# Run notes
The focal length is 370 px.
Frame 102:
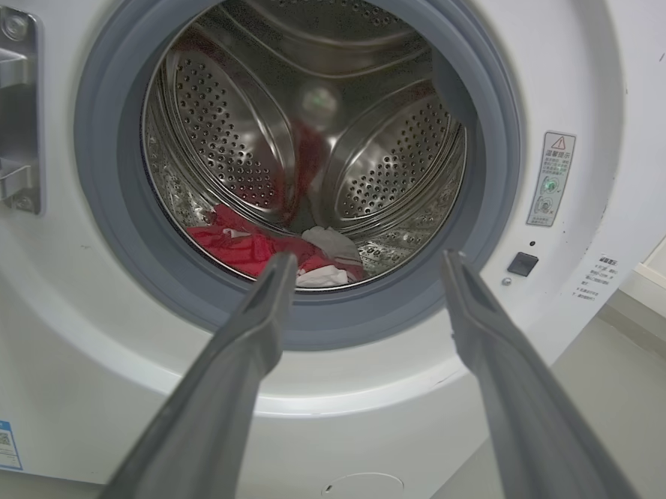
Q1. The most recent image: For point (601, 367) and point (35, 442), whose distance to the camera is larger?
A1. As for point (601, 367) and point (35, 442), the farther away is point (601, 367).

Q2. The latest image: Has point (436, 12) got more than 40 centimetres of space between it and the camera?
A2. No.

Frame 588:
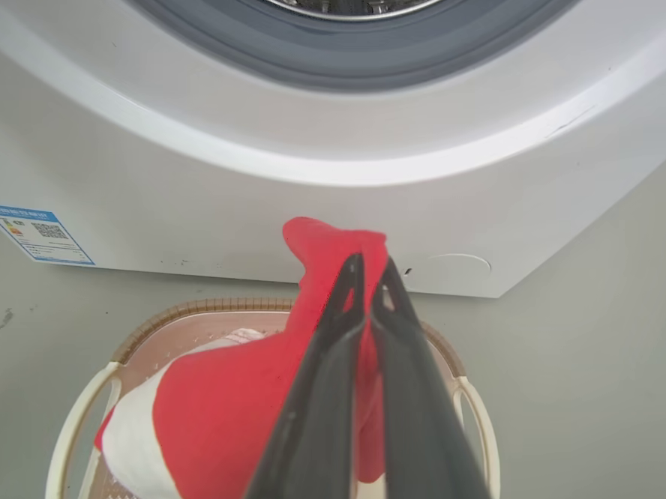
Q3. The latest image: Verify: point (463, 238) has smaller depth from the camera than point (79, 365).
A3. Yes.

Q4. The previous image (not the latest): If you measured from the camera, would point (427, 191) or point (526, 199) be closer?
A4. From the camera's viewpoint, the closer of point (427, 191) and point (526, 199) is point (526, 199).

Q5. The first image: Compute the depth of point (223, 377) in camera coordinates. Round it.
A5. The camera sees point (223, 377) at a depth of 8 centimetres.

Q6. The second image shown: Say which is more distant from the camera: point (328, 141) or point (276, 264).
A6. Depth comparison of point (328, 141) and point (276, 264): the farther is point (276, 264).

